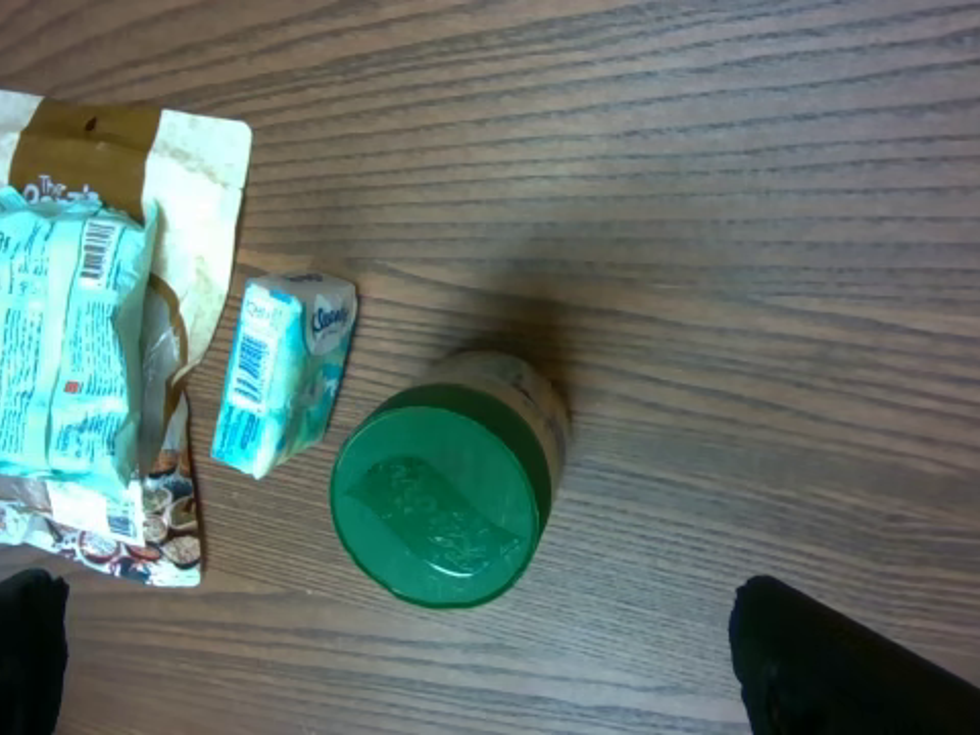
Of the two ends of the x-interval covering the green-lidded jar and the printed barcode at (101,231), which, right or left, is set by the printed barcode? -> left
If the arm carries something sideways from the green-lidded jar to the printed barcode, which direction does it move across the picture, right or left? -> left
